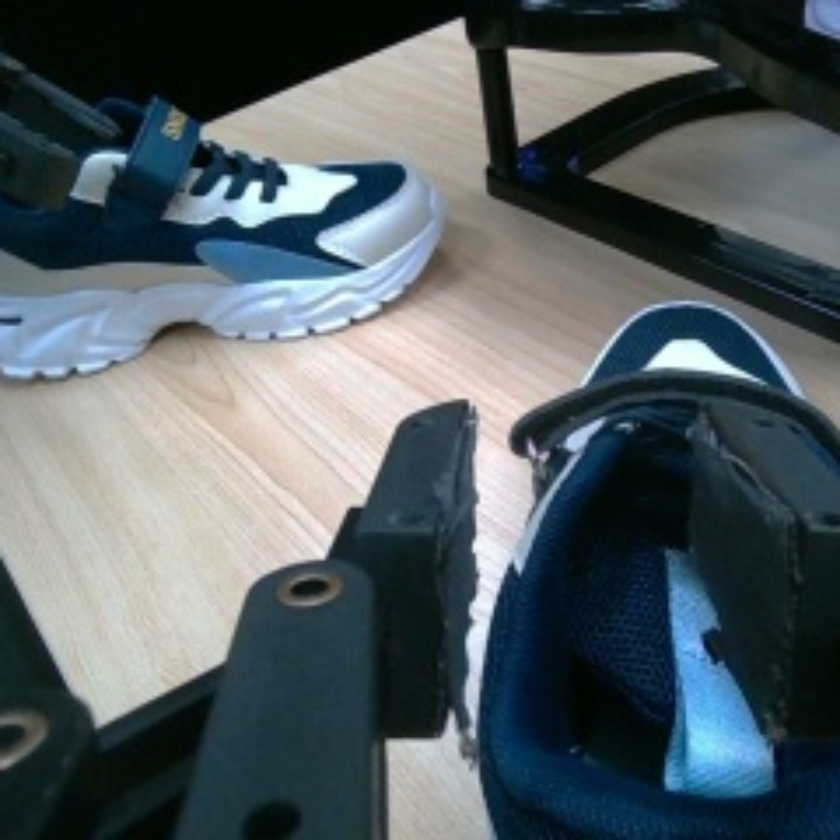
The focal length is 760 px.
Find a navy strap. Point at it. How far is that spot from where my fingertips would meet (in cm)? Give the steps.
Where the fingertips would meet: pixel (579, 463), depth ≈ 11.2 cm
Navy strap: pixel (169, 138), depth ≈ 30.5 cm
Forward = object depth − fingertip depth = 30.5 − 11.2 = 19.3 cm
Right of the fingertips ≈ -15.0 cm
Down from the fingertips ≈ -11.9 cm
Straight-line distance = √(forward² + right² + down²) = √(19.3² + (-15.0)² + (-11.9)²) = 27.2 cm
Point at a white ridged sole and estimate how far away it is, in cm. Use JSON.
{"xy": [54, 337], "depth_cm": 33.5}
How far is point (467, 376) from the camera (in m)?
0.314
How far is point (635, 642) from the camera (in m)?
0.156
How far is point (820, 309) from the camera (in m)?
0.302
